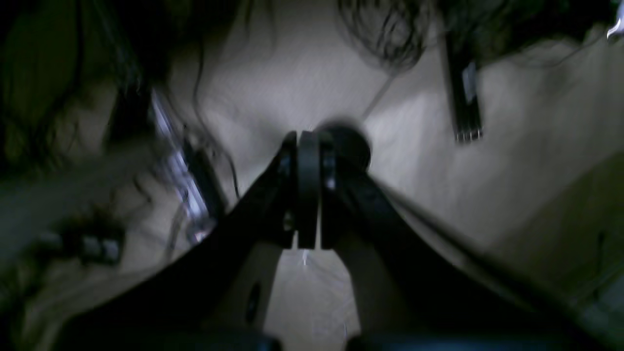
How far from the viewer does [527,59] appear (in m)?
0.622

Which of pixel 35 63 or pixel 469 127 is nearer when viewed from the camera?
pixel 35 63

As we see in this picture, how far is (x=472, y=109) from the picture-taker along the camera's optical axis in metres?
0.632

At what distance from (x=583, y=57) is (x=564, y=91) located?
90mm

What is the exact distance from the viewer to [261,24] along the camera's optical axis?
494 mm

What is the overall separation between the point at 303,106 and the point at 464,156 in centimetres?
42.3

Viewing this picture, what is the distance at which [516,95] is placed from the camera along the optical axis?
25.34 inches

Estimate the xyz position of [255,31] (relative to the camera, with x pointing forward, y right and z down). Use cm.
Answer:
(49.5, -10.6, -26.8)

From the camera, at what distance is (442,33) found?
0.570 m

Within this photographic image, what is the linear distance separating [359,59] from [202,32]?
303 millimetres

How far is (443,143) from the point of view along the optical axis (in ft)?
2.112

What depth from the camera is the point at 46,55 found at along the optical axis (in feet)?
1.399

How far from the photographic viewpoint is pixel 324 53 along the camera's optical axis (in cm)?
53.4

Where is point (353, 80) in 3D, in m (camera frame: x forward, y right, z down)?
(0.562, 0.085, -0.200)

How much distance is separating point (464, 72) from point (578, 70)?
332 mm

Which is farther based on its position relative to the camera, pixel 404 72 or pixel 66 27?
pixel 404 72

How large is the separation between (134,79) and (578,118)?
1041 mm

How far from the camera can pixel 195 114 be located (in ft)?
1.671

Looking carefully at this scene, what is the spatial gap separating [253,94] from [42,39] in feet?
1.110

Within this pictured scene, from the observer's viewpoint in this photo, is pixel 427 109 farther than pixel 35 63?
Yes

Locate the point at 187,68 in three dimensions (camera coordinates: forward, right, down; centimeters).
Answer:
(48.5, -22.8, -19.5)
